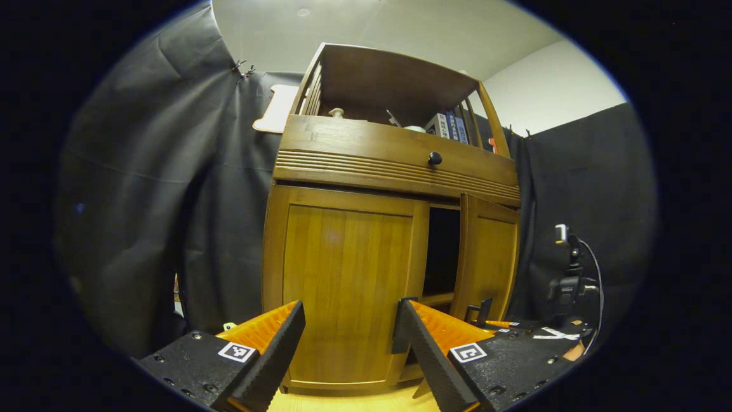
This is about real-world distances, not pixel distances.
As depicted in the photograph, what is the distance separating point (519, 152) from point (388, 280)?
114.0 cm

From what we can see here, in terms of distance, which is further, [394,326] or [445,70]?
[445,70]

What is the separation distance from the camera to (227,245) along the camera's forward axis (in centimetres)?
60.4

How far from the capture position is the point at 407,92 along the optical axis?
670mm

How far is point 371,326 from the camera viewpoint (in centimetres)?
28.3

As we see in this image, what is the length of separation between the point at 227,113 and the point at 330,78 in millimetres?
464

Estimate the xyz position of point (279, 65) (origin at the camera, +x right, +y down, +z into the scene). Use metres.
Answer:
(-0.480, -0.932, 0.817)

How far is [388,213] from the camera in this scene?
32.2 cm

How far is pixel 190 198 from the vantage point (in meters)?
0.47

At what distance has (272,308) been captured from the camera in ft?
0.82

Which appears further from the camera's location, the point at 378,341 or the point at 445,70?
the point at 445,70

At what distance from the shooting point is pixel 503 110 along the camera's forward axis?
1.17 metres

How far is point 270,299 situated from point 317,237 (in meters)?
0.13

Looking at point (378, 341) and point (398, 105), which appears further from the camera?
point (398, 105)

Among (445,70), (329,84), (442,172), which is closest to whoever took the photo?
(442,172)

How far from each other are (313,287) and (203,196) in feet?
1.93

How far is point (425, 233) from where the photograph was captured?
330 mm

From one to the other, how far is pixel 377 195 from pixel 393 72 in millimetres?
583

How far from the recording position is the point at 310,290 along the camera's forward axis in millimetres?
274

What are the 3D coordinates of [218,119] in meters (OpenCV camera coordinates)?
(-0.560, -0.387, 0.563)

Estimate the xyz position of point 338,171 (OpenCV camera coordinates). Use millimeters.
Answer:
(-43, -62, 315)

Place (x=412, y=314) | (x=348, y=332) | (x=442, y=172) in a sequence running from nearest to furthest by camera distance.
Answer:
(x=412, y=314)
(x=348, y=332)
(x=442, y=172)

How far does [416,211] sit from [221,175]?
0.71 metres
